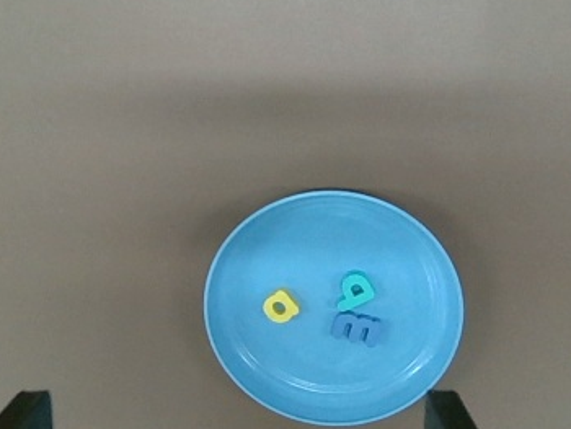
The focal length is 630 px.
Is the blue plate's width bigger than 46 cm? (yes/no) no
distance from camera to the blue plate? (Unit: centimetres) 51.1
